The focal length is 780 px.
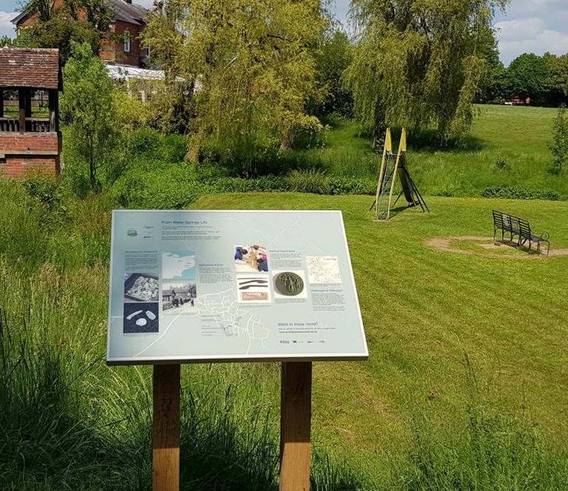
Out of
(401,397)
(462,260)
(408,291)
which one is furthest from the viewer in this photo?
(462,260)

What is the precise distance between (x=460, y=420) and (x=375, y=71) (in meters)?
31.1

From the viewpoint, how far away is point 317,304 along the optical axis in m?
4.04

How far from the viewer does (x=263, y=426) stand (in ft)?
19.5

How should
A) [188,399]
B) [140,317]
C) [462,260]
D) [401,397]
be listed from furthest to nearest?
[462,260], [401,397], [188,399], [140,317]

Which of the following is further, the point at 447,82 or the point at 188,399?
the point at 447,82

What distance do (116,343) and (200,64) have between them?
28899 mm

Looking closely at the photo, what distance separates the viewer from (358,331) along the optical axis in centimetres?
394

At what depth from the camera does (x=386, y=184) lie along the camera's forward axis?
103 feet

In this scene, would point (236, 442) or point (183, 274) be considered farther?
point (236, 442)

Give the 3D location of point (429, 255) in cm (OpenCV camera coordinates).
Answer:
(342, 24, 1817)

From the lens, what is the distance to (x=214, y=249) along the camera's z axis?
416cm

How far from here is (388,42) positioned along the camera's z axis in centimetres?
3520

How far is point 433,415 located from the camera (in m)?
6.53

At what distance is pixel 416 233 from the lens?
21.4 meters

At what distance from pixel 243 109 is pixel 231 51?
2374mm

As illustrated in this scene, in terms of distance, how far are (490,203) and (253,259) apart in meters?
26.0

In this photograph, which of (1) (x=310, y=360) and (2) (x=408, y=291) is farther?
(2) (x=408, y=291)

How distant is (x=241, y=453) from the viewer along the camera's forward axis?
16.1 feet

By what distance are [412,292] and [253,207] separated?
1299 cm

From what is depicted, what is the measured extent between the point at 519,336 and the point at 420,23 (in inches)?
1095

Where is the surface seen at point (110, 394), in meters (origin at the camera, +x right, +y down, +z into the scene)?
(-1.29, 1.11, 5.85)

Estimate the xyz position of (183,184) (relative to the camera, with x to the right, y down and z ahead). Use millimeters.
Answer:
(-3942, -2401, 30643)
